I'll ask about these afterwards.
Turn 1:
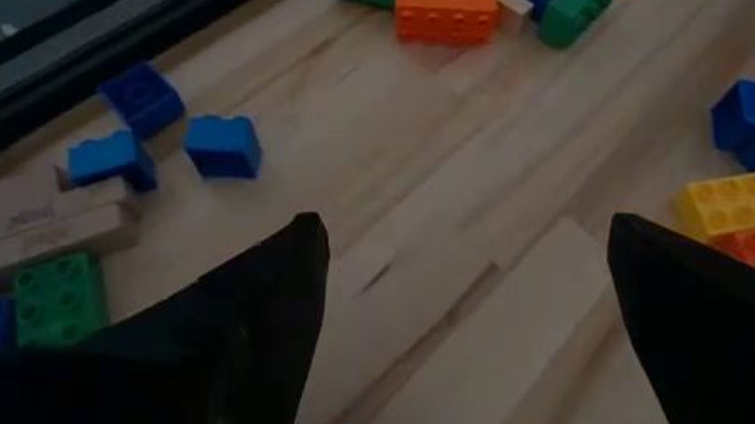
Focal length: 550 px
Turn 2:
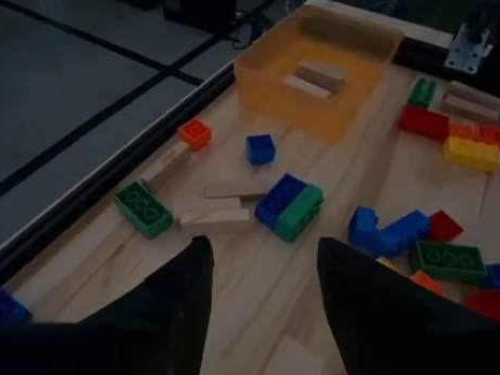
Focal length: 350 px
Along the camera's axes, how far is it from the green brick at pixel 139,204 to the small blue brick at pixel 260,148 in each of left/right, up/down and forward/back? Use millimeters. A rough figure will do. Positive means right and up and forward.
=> 136, 69, 58
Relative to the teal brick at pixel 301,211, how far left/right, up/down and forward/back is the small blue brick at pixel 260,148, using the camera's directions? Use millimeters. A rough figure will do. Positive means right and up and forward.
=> -38, 75, 71
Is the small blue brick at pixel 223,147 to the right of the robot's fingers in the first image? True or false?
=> false
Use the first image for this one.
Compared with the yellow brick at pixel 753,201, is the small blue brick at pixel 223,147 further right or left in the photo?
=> left
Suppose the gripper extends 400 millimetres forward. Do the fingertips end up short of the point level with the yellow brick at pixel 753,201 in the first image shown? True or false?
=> false
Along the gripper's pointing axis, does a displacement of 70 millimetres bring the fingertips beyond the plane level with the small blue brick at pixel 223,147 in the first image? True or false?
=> false
